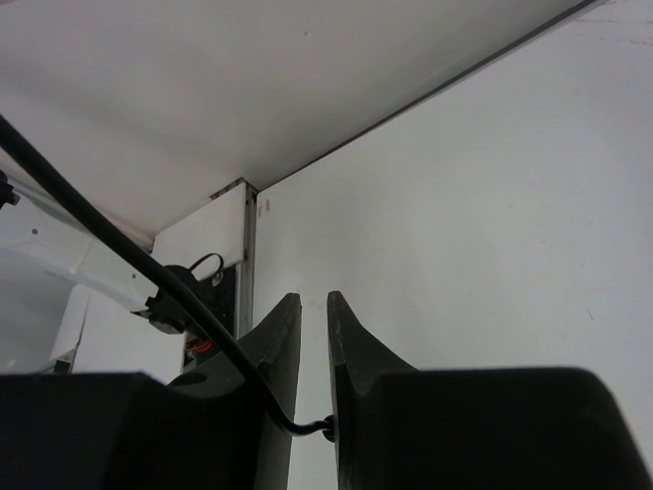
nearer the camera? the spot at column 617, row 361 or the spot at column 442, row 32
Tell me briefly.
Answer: The spot at column 617, row 361 is closest.
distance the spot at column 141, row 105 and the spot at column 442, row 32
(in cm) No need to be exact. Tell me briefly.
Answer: 51 cm
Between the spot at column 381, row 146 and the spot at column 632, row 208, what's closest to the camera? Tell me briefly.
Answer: The spot at column 632, row 208 is the nearer one.
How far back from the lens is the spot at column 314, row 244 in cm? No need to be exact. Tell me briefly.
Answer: It's roughly 63 cm from the lens.
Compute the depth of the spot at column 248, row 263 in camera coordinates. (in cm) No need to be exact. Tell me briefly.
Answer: Approximately 70 cm.
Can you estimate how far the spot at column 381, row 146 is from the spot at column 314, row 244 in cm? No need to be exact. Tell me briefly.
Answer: It comes to 19 cm.
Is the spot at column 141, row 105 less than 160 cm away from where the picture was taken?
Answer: Yes
